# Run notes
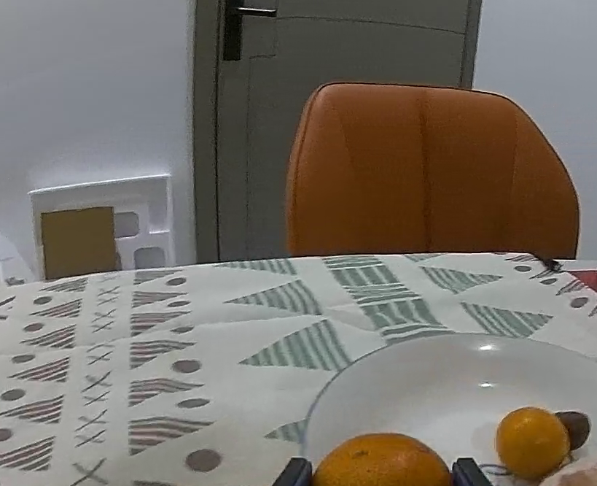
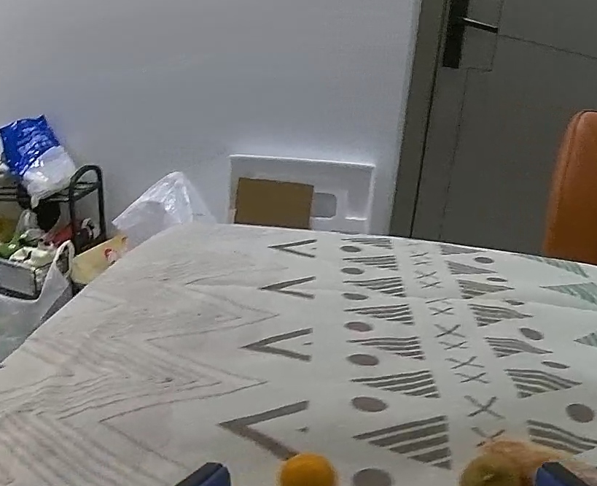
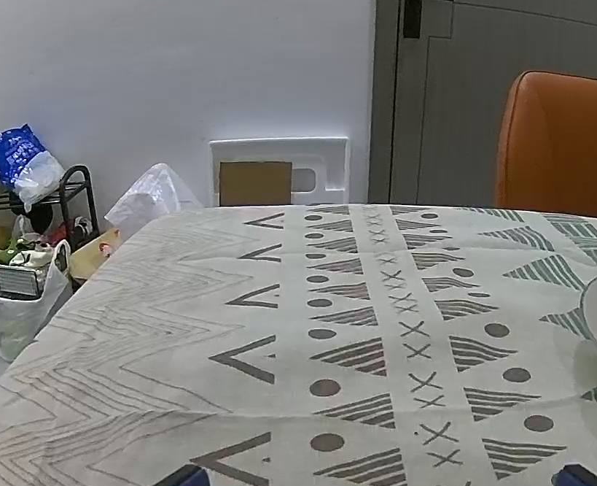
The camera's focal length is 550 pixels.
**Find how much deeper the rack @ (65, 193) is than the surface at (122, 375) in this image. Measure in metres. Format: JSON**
{"value_m": 1.45}

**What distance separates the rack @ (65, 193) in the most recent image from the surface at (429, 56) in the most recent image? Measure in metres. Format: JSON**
{"value_m": 1.30}

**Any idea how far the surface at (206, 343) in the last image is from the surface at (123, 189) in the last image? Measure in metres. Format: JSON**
{"value_m": 1.67}

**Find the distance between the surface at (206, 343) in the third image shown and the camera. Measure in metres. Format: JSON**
{"value_m": 0.37}

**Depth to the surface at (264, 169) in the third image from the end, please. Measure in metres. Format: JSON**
{"value_m": 1.71}

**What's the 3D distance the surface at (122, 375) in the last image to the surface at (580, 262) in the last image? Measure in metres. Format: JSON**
{"value_m": 0.42}

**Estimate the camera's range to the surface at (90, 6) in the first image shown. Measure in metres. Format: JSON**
{"value_m": 1.45}

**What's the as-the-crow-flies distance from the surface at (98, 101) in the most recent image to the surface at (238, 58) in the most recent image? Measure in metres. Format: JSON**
{"value_m": 0.52}

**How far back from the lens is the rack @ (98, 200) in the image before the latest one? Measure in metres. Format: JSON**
{"value_m": 1.82}

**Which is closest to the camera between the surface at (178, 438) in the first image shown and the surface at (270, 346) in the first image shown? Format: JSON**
{"value": "surface at (178, 438) in the first image shown"}

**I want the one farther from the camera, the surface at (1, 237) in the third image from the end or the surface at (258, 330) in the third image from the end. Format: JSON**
{"value": "surface at (1, 237) in the third image from the end"}

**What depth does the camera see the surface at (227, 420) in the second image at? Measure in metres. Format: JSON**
{"value_m": 0.26}

